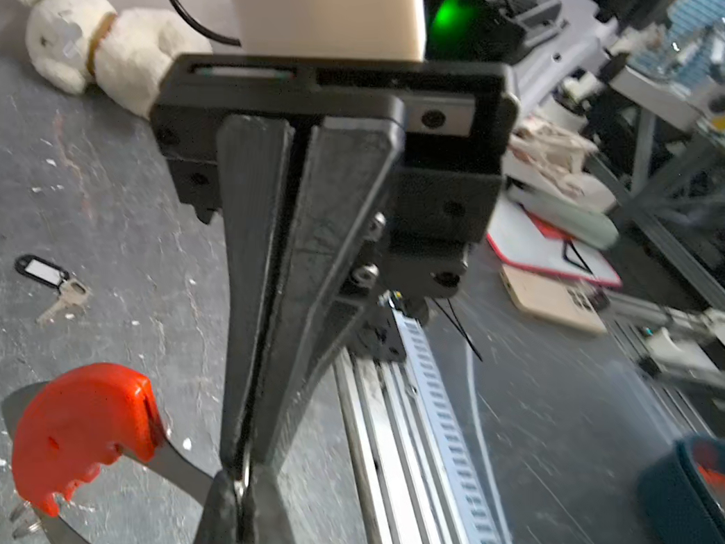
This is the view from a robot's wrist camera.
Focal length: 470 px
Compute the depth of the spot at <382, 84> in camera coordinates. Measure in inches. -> 5.2 inches
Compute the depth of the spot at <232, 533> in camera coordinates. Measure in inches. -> 2.9 inches
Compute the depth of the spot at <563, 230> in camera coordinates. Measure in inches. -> 40.0 inches
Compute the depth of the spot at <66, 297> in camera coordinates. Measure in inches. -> 14.3 inches
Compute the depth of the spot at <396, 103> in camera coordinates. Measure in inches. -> 4.7 inches
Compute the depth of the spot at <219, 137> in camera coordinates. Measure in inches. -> 4.4 inches
